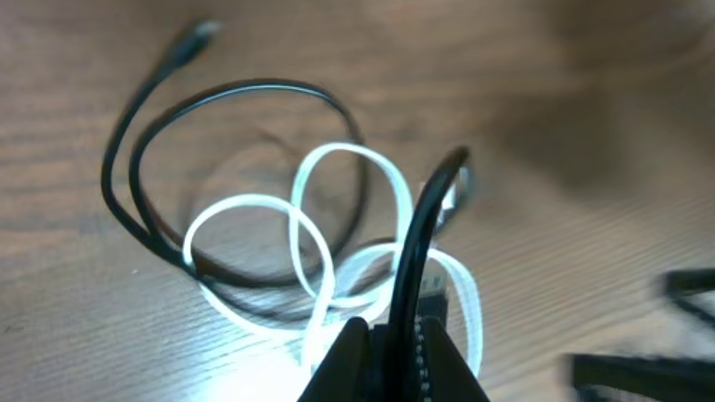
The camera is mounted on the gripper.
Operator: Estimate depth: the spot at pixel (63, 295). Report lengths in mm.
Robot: about 236 millimeters
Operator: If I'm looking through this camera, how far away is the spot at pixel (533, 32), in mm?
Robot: about 296 millimeters
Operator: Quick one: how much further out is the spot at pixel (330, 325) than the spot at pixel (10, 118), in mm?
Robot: about 46 millimeters
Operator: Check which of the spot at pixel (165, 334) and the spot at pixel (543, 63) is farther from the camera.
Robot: the spot at pixel (543, 63)
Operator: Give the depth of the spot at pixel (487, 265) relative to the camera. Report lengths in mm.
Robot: about 298 millimeters
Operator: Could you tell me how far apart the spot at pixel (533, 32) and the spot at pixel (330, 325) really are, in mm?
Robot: about 228 millimeters
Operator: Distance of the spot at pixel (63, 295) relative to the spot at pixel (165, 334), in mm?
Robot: about 50 millimeters
